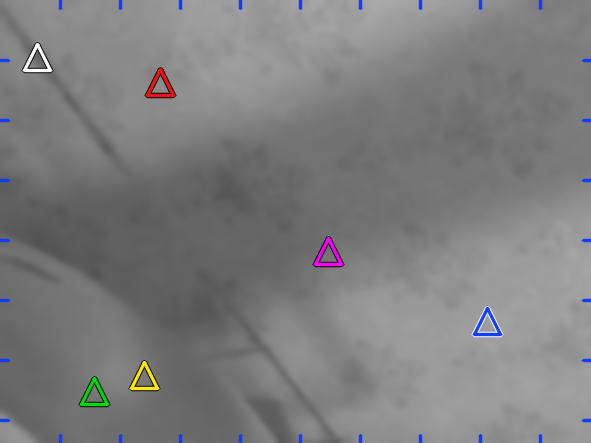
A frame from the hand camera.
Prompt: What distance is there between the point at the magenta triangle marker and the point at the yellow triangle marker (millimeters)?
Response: about 384 mm

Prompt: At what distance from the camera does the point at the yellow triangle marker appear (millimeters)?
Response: about 72 mm

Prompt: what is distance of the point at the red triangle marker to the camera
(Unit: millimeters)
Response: about 412 mm

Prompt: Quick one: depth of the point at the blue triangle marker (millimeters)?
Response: about 460 mm

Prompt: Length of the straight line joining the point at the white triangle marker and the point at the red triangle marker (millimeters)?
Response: about 57 mm

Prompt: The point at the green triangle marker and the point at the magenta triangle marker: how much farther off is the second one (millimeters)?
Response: about 391 mm

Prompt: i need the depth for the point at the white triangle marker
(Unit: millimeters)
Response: about 419 mm

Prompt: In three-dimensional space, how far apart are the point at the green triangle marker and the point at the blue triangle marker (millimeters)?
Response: about 415 mm

